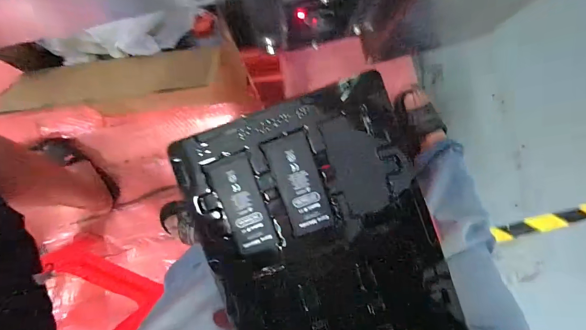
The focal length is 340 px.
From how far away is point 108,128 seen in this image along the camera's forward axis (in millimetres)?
874

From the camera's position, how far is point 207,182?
338 mm

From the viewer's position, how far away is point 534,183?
3.017 feet

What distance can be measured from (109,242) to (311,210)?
29.91 inches

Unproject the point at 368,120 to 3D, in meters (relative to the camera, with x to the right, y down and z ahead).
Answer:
(0.077, -0.045, 0.341)

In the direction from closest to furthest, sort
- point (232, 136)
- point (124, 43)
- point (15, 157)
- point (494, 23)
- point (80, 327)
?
point (232, 136), point (124, 43), point (15, 157), point (494, 23), point (80, 327)

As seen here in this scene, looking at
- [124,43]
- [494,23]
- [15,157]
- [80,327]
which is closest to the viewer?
[124,43]

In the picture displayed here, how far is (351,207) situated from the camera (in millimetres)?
340

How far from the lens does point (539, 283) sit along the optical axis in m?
0.91

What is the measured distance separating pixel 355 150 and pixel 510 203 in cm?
81.7

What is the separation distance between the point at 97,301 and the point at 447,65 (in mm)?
1176

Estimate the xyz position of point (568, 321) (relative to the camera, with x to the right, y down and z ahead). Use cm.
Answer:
(73.4, 41.7, 86.0)

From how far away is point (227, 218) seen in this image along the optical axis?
339 mm

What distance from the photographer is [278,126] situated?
339mm

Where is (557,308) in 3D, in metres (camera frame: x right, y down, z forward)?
(0.719, 0.389, 0.881)

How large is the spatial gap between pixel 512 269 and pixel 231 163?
960 millimetres

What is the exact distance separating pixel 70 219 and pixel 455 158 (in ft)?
3.39

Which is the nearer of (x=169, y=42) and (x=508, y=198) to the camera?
(x=169, y=42)

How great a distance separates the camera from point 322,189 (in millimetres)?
340

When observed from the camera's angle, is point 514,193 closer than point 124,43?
No

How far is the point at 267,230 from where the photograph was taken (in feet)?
1.12

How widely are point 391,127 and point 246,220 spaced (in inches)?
6.91
